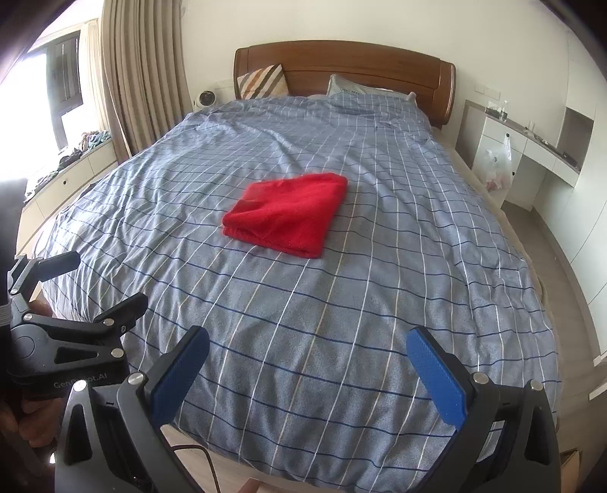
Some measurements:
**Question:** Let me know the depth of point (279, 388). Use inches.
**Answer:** 9.7 inches.

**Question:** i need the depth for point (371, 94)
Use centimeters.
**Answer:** 124.6 centimeters.

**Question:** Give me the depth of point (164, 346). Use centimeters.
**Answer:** 27.7 centimeters.

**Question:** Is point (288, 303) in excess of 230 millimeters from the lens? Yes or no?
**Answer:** Yes.

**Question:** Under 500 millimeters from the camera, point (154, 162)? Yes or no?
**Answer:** No.

